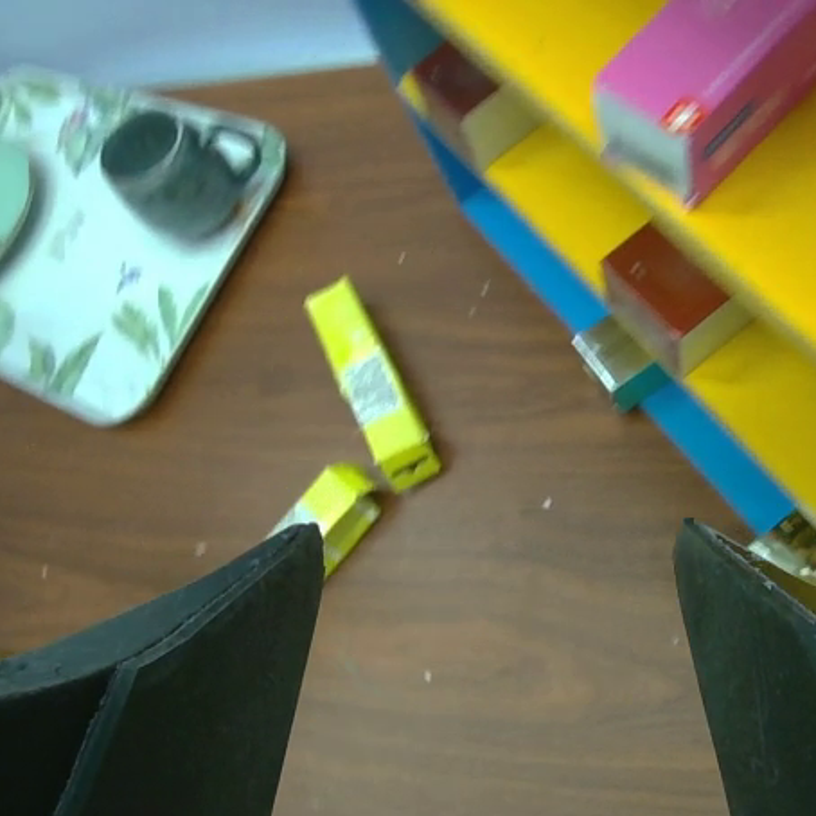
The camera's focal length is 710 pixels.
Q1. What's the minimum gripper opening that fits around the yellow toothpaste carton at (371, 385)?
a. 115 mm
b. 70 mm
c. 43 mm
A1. c.

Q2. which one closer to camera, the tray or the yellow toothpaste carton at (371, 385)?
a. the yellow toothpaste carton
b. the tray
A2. a.

